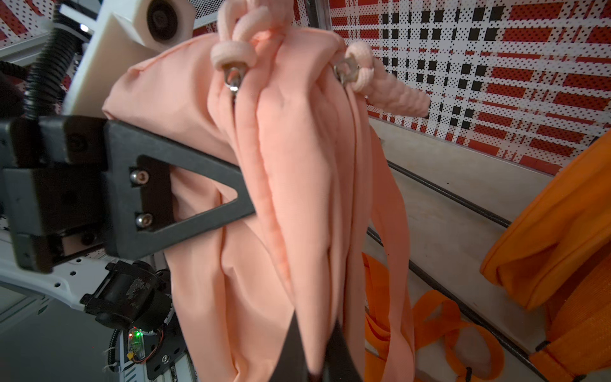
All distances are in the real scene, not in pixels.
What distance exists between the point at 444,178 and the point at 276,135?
561 mm

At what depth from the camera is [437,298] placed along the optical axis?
12.71 inches

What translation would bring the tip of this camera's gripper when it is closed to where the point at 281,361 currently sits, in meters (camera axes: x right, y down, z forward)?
(-0.008, -0.004, -0.033)

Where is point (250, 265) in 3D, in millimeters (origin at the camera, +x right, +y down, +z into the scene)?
(-29, 37, 109)

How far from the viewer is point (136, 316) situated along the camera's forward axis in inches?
13.81

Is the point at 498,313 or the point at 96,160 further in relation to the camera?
the point at 498,313

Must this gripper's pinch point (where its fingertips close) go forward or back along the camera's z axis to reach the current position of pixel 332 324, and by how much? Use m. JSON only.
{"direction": "back", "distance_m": 0.029}

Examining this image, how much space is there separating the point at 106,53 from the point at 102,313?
0.382m

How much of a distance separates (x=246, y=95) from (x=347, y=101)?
0.116 ft

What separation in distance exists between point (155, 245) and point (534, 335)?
18.36 inches

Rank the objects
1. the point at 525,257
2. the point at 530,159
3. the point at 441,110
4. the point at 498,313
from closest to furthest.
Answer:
1. the point at 525,257
2. the point at 498,313
3. the point at 530,159
4. the point at 441,110

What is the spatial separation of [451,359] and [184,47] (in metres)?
0.427

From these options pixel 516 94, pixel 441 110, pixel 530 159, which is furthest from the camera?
pixel 441 110

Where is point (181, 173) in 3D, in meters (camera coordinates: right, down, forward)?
(-0.067, -0.007, 0.113)

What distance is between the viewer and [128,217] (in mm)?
106

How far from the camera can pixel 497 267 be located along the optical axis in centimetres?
26.2

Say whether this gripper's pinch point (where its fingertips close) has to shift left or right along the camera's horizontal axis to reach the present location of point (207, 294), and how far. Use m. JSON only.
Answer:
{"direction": "left", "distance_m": 0.053}

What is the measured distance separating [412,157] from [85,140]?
2.059 feet

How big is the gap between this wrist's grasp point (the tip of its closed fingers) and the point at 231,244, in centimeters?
4.9

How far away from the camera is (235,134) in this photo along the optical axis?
72 millimetres

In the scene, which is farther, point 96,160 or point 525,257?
point 525,257

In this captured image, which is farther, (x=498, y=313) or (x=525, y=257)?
(x=498, y=313)

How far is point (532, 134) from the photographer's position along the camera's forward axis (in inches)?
18.77

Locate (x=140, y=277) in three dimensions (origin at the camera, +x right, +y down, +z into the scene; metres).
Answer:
(-0.279, 0.139, 0.357)

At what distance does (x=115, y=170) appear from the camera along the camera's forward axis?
0.102m

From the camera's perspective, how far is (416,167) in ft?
1.827

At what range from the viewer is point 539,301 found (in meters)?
0.249
